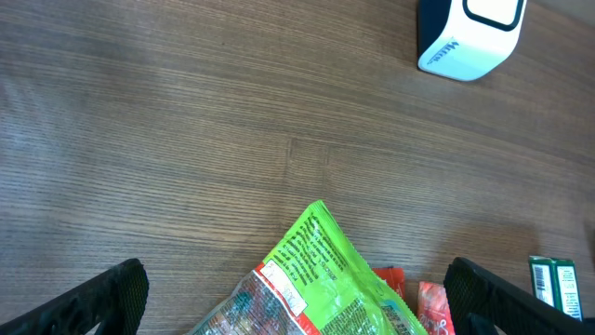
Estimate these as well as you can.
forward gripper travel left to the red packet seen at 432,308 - 10.9 centimeters.
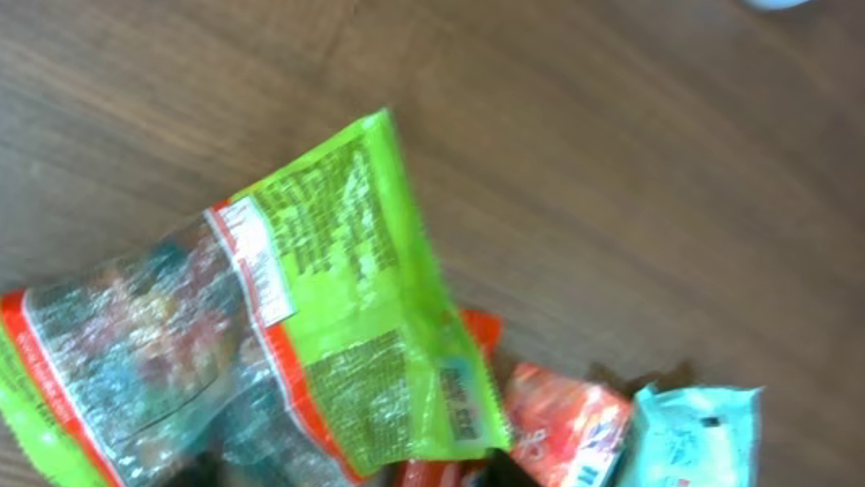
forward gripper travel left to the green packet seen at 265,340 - 9.2 centimeters.
